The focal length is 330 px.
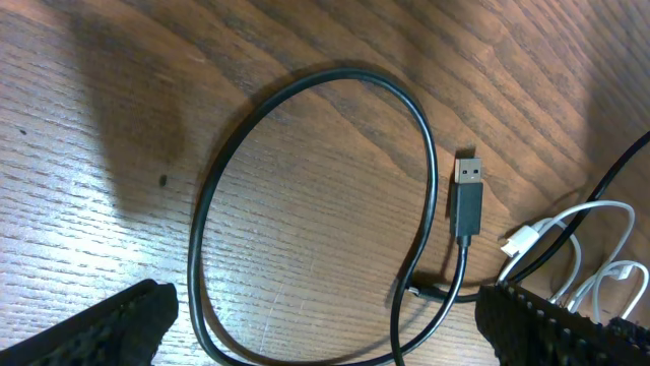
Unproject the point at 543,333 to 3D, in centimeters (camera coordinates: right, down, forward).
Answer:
(4.4, 3.1, 6.7)

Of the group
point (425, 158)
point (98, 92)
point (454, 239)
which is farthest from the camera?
point (454, 239)

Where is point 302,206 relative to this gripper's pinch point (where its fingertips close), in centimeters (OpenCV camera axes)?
(-1.1, -2.4, 5.1)

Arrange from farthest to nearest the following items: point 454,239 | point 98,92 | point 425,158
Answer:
point 454,239, point 425,158, point 98,92

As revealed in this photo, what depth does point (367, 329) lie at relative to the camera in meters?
0.19

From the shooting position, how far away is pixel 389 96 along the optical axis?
0.14m

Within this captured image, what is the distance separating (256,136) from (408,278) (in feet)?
0.37

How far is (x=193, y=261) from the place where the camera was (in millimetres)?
135

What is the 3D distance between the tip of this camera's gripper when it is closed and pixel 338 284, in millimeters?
76

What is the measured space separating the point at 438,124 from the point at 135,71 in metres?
0.13

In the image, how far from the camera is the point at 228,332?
0.511 ft

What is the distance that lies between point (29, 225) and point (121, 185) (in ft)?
0.10

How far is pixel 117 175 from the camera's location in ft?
0.38

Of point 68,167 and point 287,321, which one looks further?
point 287,321

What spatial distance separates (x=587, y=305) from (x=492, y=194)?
16.9cm

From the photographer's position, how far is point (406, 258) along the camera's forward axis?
0.18 metres

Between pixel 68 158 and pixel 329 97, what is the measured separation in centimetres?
9.5

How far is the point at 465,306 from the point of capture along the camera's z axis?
21.1 centimetres

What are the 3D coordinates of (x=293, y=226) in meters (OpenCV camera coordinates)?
(-0.016, 0.019, 0.148)

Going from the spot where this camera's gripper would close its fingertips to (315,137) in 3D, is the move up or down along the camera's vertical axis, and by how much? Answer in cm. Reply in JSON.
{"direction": "up", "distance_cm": 5.3}

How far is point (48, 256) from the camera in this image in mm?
118

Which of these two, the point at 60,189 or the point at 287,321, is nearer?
the point at 60,189

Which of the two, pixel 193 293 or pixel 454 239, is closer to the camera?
pixel 193 293

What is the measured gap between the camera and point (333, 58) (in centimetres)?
12.9

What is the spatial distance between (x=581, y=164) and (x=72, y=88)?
10.19 inches

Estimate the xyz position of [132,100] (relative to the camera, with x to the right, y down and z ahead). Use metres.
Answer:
(-0.066, -0.028, 0.111)

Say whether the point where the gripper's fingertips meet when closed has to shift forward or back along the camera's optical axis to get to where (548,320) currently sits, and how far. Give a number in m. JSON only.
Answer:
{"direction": "back", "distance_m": 0.026}
